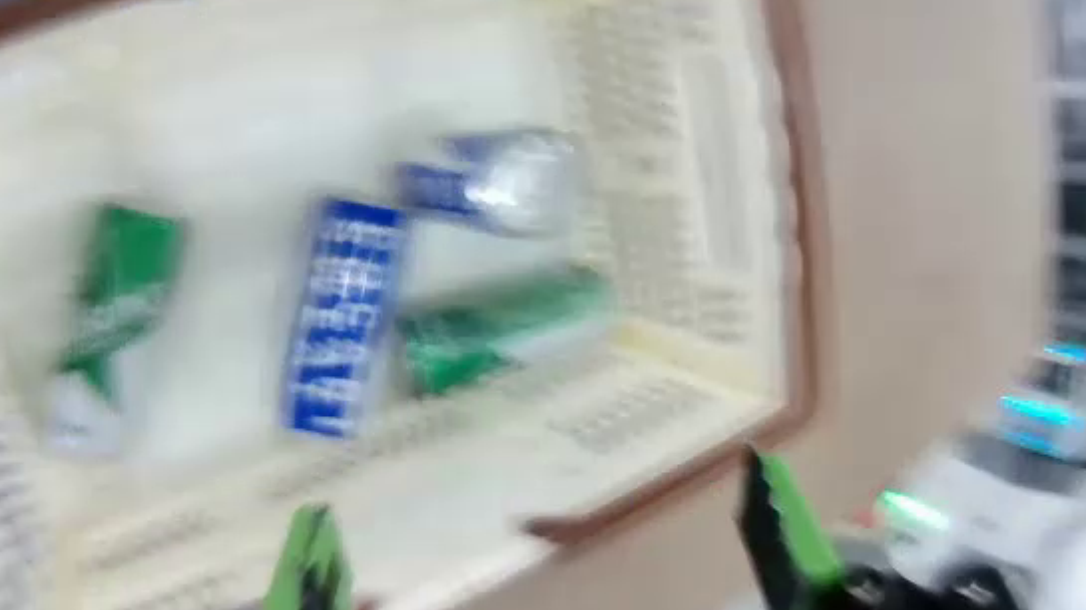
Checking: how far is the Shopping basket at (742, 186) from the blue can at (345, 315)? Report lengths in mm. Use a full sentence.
The estimated distance from the blue can at (345, 315) to the Shopping basket at (742, 186) is 216 mm.
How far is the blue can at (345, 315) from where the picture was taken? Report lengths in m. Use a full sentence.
From the lens, the blue can at (345, 315) is about 0.387 m away.
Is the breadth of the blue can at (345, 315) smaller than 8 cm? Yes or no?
Yes
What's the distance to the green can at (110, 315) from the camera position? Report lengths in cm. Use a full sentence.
From where the picture was taken, the green can at (110, 315) is about 34.2 cm away.
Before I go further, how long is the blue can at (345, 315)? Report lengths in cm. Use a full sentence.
Taking its longest dimension, the blue can at (345, 315) measures about 13.3 cm.
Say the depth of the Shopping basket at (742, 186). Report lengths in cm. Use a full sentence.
The z-distance from the camera to the Shopping basket at (742, 186) is 31.9 cm.
